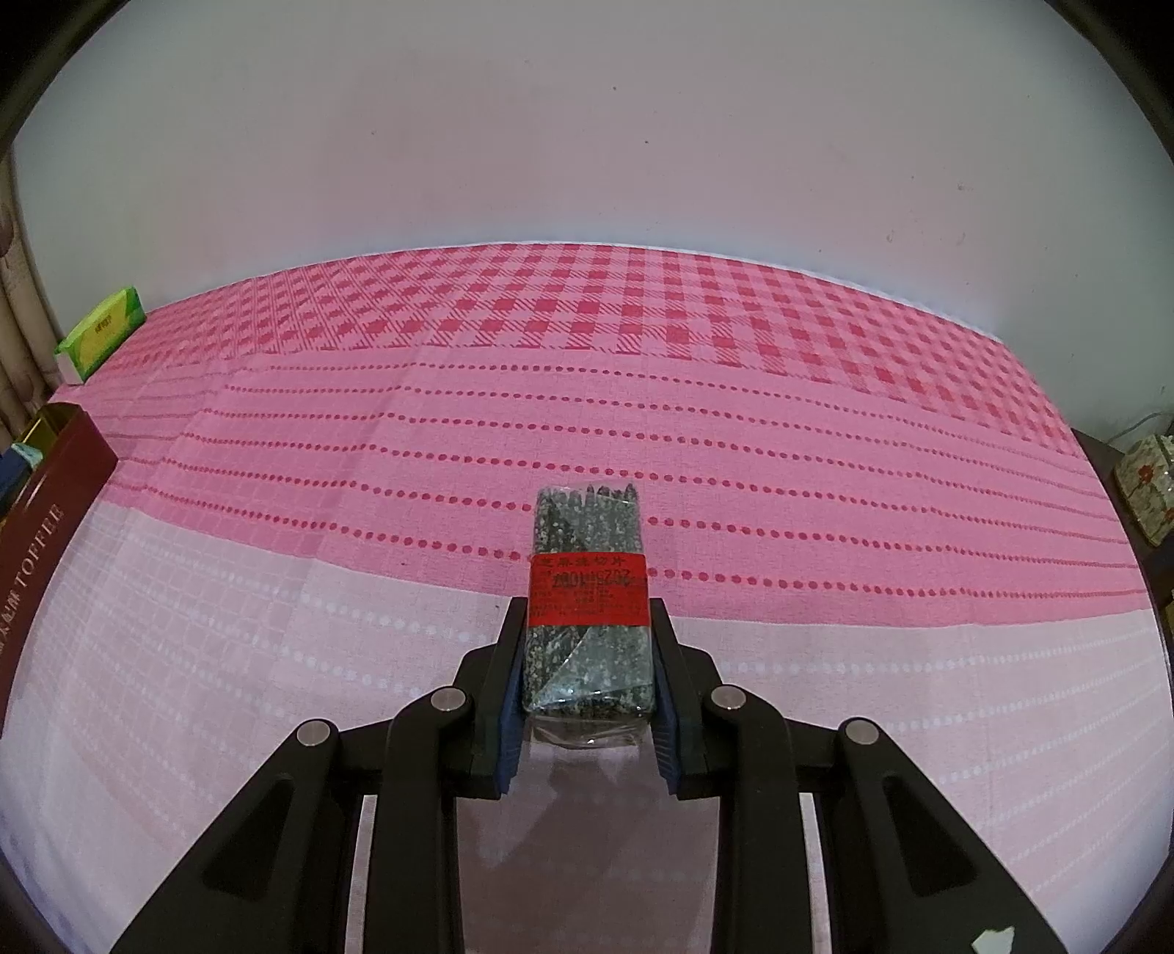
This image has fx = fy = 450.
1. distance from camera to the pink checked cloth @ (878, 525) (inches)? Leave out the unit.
5.9
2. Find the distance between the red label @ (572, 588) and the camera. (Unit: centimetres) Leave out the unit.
9.8
